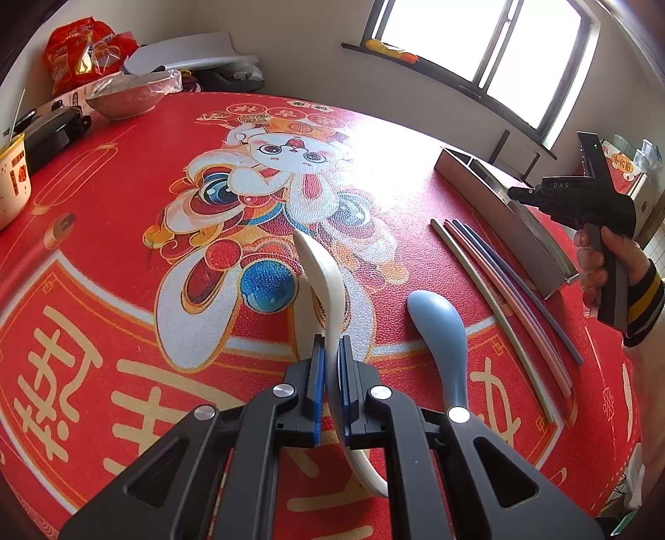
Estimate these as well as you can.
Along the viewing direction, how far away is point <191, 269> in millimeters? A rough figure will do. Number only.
142
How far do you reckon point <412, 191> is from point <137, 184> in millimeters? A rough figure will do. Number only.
300
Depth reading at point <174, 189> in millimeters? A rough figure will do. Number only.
186
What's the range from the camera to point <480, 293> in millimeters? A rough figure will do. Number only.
197
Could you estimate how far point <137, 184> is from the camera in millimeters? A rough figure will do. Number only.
180
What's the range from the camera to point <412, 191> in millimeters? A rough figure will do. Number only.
284
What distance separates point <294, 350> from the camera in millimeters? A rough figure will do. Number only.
128
